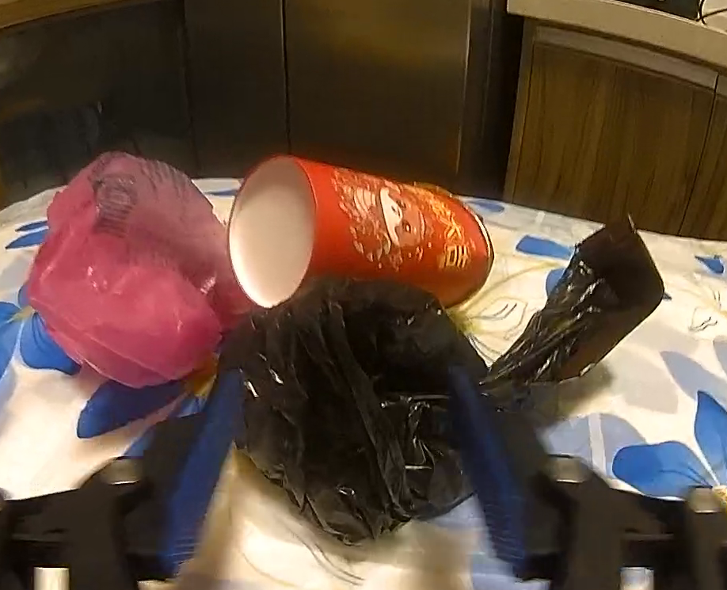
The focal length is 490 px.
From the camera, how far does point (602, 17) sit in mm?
557

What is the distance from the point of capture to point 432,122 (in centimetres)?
70.0

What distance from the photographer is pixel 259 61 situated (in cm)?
83.4

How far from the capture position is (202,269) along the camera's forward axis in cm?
17.1

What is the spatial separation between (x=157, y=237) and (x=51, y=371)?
0.298 ft

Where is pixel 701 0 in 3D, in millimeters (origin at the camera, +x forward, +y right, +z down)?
(690, 710, -584)

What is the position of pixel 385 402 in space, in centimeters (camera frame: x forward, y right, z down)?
(12.0, 0.6, 2.7)

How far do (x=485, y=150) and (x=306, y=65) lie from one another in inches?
13.28

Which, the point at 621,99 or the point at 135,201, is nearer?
the point at 135,201

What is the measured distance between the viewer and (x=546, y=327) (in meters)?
0.17

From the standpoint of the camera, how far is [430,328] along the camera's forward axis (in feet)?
0.42

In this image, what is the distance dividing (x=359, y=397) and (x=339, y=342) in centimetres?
1.4

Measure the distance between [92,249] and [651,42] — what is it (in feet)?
2.35

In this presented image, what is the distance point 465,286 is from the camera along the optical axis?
19.2cm

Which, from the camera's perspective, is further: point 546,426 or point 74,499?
point 546,426

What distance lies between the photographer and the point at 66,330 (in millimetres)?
122

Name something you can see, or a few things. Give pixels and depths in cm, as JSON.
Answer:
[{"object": "pink plastic bag", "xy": [133, 279], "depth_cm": 14.4}, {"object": "red paper cup", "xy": [386, 240], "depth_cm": 16.1}, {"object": "crumpled black plastic bag", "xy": [347, 414], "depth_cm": 11.9}]

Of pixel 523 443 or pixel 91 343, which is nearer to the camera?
pixel 523 443
